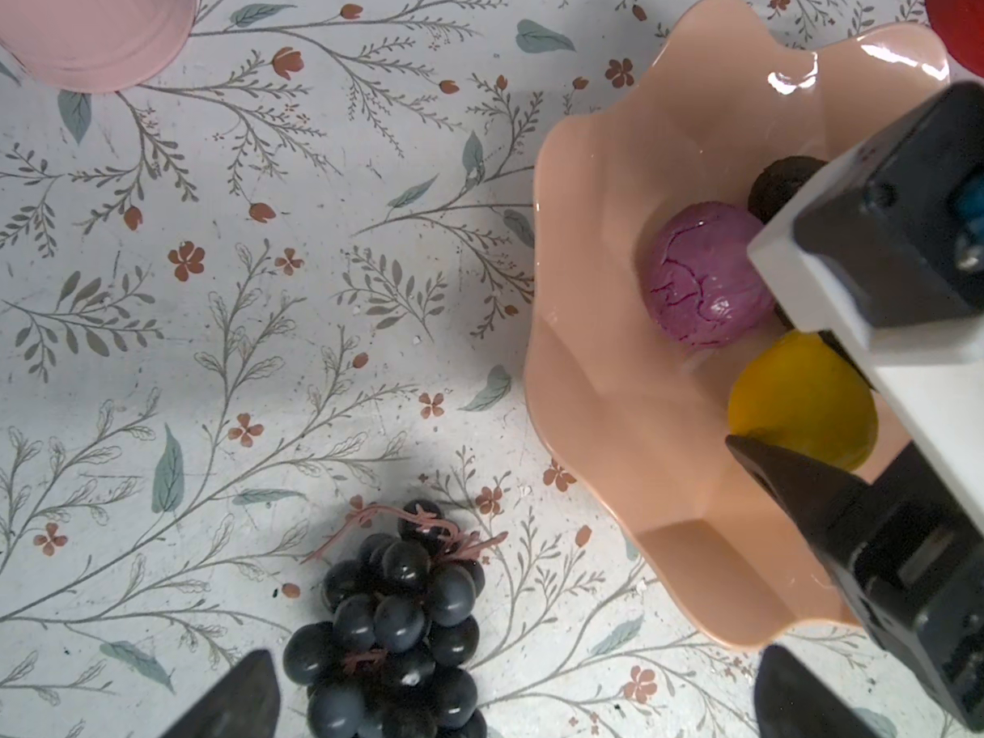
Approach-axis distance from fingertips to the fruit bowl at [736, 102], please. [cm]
Counting only the direction the gripper points, the fruit bowl at [736, 102] is ahead of the jaw tips by 21.4 centimeters.

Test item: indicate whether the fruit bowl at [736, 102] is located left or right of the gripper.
For alignment with the fruit bowl at [736, 102], the direction of travel is right.

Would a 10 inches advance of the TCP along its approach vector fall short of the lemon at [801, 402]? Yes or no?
no

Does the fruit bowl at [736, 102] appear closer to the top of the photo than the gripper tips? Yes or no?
Yes.

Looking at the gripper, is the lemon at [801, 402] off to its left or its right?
Compared with the jaws, the lemon at [801, 402] is off to the right.

